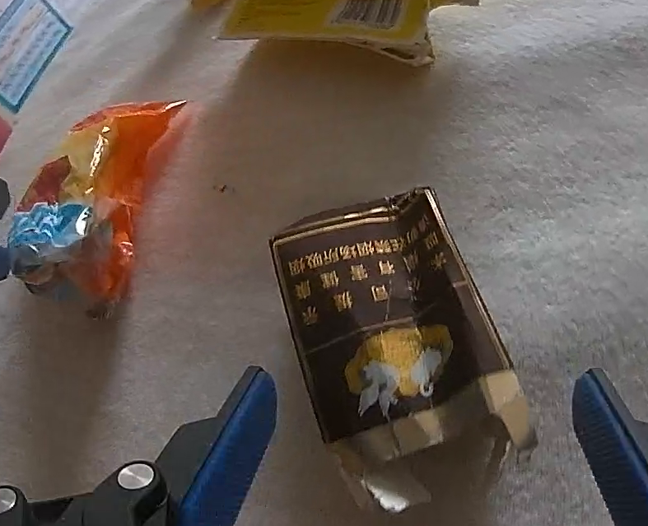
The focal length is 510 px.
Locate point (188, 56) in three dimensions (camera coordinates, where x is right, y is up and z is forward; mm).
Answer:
(-83, 119, 274)

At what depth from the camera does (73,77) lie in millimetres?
341

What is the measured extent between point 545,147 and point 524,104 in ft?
0.07

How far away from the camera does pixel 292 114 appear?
8.34 inches

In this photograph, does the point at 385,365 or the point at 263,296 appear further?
the point at 263,296

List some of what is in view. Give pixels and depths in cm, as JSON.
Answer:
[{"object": "torn brown pack", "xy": [382, 296], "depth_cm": 13.5}]

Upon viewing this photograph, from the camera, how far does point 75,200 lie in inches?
7.07

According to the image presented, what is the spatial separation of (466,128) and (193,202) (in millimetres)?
118

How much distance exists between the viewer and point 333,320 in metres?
0.13

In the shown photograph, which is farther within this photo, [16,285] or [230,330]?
[16,285]

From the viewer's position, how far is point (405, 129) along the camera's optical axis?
0.602 ft

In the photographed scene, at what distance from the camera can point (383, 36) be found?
0.18 metres

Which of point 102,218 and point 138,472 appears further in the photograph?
point 102,218

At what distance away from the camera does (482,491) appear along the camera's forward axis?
0.12 metres

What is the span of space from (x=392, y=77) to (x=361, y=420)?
139 mm

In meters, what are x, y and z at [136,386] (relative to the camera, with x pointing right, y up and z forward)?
(-0.075, -0.048, 0.186)

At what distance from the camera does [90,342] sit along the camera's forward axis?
20.7 cm

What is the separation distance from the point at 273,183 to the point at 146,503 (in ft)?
0.47
